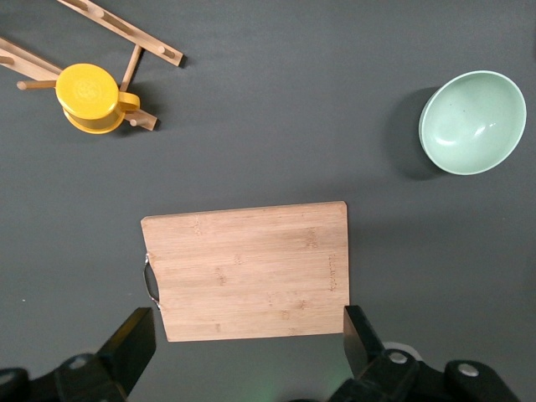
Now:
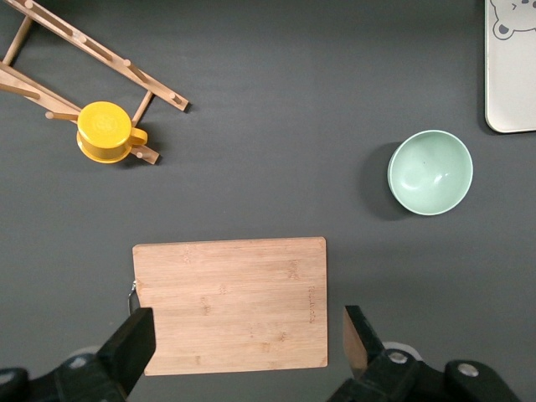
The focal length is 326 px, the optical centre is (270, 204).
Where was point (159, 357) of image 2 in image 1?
[179, 325]
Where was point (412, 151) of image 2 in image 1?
[450, 98]
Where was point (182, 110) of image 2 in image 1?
[176, 66]
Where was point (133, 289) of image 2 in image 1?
[147, 261]
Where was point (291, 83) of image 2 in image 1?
[303, 21]
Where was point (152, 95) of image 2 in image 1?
[141, 49]
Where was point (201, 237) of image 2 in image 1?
[211, 206]
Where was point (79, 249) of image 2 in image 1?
[88, 223]
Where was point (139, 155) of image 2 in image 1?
[133, 123]
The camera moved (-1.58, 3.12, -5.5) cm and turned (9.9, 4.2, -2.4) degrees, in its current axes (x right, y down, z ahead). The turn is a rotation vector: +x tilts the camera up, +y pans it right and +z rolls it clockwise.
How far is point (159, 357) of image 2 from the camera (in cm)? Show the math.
In image 1: (179, 325)
Lens distortion: small
With the camera's turn undone = (179, 325) rotated by (-9.9, -4.2, 2.4) degrees = (137, 393)
Parallax in y = 393 - 357 = 36 px
Pixels from centre = 393 - 204 = 189 px
Depth = (focal length × move down - pixels from centre × move ahead) / parallax = (326 × 3.12 - 189 × (-5.5)) / 36 = (1017.12 - (-1039.5)) / 36 = 2056.62 / 36 = 57.1 cm
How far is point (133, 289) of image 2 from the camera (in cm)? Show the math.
In image 1: (147, 261)
Lens distortion: small
With the camera's turn undone = (147, 261) rotated by (-9.9, -4.2, 2.4) degrees = (109, 318)
Parallax in y = 318 - 289 = 29 px
Pixels from centre = 318 - 204 = 114 px
Depth = (focal length × move down - pixels from centre × move ahead) / parallax = (326 × 3.12 - 114 × (-5.5)) / 29 = (1017.12 - (-627)) / 29 = 1644.12 / 29 = 56.7 cm
